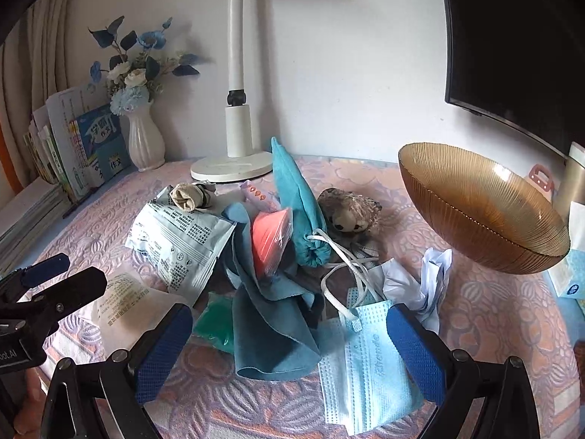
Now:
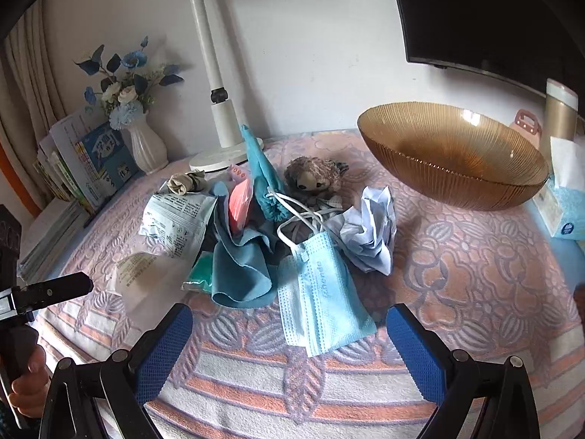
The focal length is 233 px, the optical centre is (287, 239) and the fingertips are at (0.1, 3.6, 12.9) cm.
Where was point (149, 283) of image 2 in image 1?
[138, 326]
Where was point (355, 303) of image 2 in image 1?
[410, 381]
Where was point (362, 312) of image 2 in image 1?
[415, 389]
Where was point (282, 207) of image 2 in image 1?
[323, 253]
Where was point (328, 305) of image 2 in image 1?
[381, 383]
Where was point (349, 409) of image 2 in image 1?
out of view
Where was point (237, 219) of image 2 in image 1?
[265, 260]
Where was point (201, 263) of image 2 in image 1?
[213, 311]
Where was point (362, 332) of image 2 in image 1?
[411, 410]
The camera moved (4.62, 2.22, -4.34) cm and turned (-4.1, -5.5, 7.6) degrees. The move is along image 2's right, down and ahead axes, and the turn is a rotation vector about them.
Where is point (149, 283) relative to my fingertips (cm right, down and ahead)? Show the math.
In image 1: (138, 326)
Lens distortion: too large to triangulate
Estimated depth ≈ 18.8 cm
Right of the camera ≈ -13.0 cm
Down from the camera ≈ 4.2 cm
From the fingertips = (right, down, depth) - fingertips = (-13.0, 4.2, 18.8) - (0.1, 3.6, 12.9) = (-13.1, 0.6, 5.9) cm
Would closing now pinch that exact spot? no
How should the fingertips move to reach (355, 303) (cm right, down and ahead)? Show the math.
In image 1: (410, 381)
Lens distortion: too large to triangulate
Estimated depth ≈ 14.5 cm
Right of the camera ≈ 4.5 cm
Down from the camera ≈ 4.2 cm
From the fingertips = (right, down, depth) - fingertips = (4.5, 4.2, 14.5) - (0.1, 3.6, 12.9) = (4.4, 0.6, 1.6) cm
Would closing now pinch that exact spot? maybe
